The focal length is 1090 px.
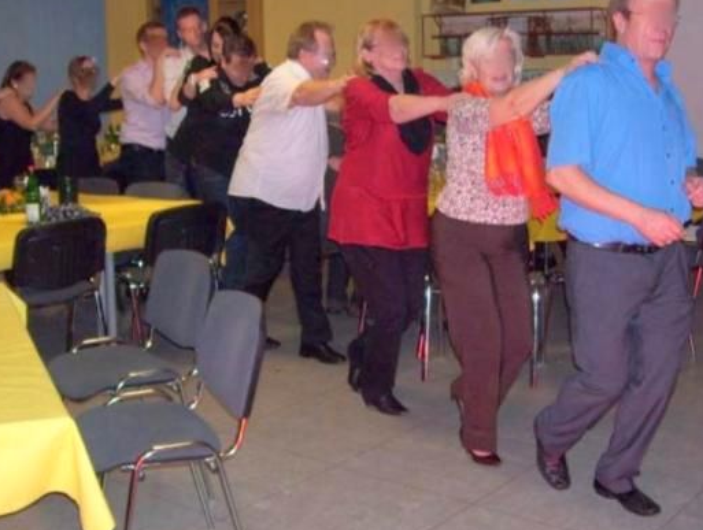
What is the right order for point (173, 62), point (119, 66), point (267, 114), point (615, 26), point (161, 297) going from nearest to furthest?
1. point (615, 26)
2. point (161, 297)
3. point (267, 114)
4. point (173, 62)
5. point (119, 66)

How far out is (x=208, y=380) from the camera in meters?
3.10

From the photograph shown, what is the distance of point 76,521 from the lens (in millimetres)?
3395

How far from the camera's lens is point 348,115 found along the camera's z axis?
4032 mm

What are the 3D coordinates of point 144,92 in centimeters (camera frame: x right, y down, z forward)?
(-127, -106, 662)

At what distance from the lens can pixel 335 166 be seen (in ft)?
19.0

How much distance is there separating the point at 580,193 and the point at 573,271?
289mm

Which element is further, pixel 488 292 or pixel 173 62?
pixel 173 62

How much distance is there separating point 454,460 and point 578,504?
0.53 metres

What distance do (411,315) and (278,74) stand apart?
125 cm

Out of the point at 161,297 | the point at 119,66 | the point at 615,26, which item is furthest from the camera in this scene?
the point at 119,66

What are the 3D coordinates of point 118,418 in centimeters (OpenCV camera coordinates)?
(-64, 42, 300)

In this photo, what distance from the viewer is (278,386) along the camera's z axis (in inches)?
186

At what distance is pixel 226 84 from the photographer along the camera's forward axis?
528 centimetres

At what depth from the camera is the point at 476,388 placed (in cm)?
372

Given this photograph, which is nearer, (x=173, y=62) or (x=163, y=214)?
(x=163, y=214)

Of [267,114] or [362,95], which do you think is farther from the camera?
[267,114]

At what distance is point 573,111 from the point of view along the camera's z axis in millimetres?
3078

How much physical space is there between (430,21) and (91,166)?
3173 millimetres

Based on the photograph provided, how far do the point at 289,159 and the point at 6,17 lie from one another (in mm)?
6211

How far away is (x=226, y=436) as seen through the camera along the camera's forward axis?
4.17 m

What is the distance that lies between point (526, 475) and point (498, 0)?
5290 millimetres

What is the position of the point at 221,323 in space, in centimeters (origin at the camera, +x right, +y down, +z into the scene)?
(-36, 16, 305)
